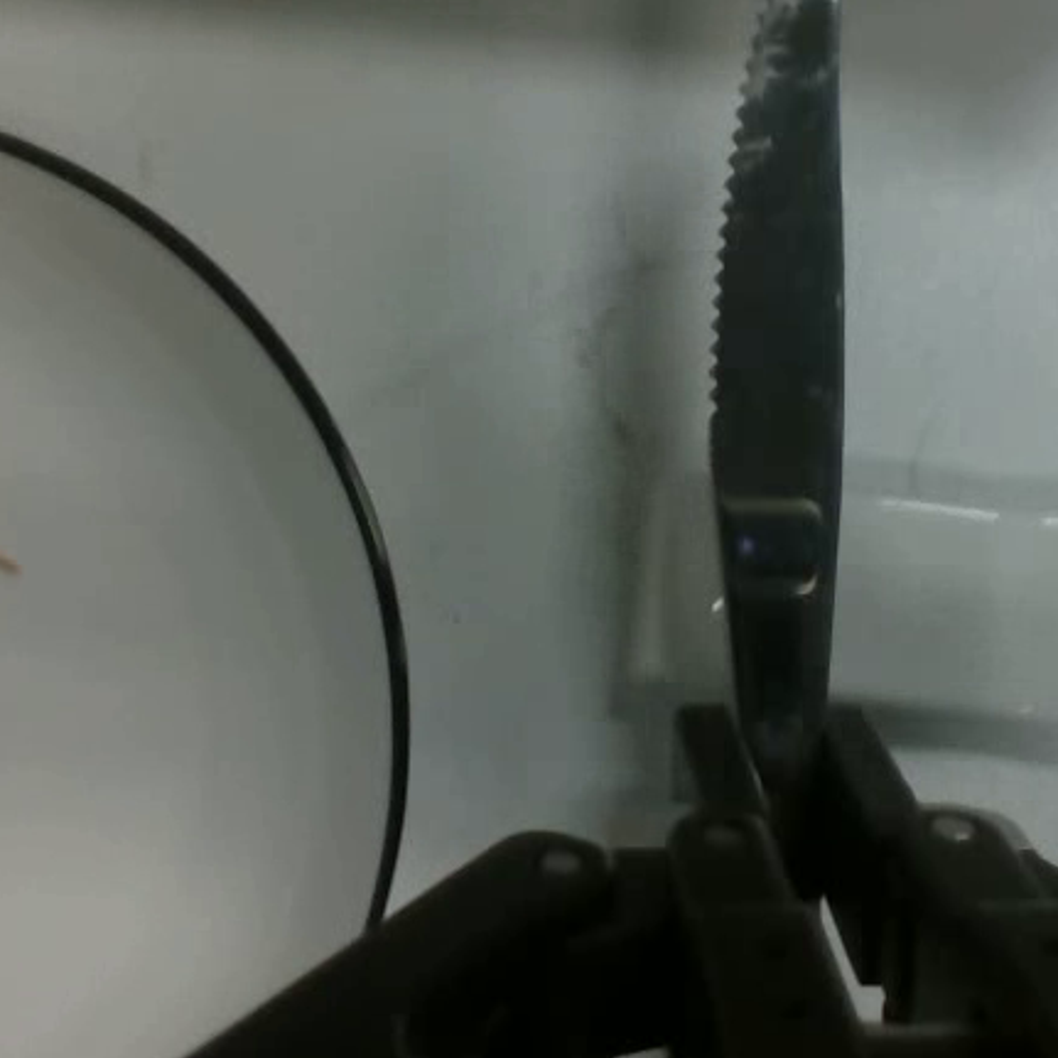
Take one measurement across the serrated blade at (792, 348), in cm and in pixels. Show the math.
True span: about 1.4 cm
Edge pixels: (715, 348), (840, 348)
Span in the image = 840 - 715 = 125 px
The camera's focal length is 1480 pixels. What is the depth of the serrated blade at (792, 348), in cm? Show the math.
Distance = focal length * true span / span in the image = 1480 * 1.4 / 125 = 16.6 cm
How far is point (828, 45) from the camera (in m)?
0.168
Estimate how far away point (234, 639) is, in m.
0.223
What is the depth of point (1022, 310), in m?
0.231
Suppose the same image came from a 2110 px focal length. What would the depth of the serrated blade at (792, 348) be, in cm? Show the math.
Distance = focal length * true span / span in the image = 2110 * 1.4 / 125 = 23.6 cm
